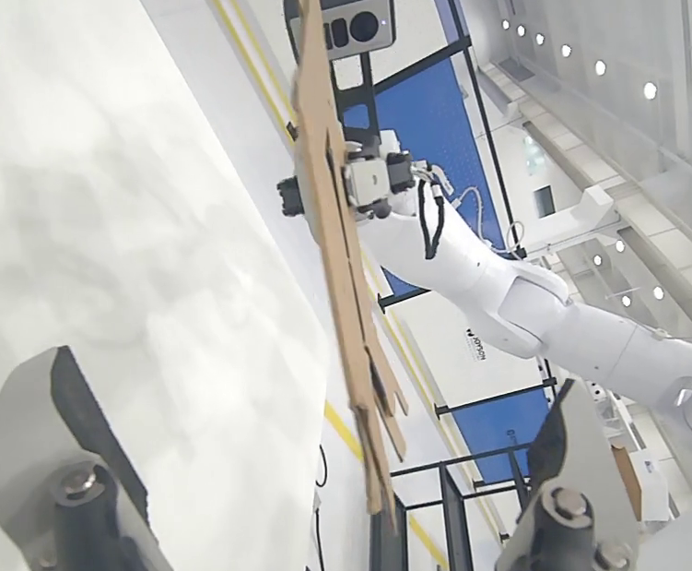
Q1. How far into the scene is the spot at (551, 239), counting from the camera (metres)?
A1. Looks like 5.78 m.

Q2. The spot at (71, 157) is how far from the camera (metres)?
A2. 0.34 m, roughly.

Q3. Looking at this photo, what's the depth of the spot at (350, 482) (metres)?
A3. 1.99 m or so.

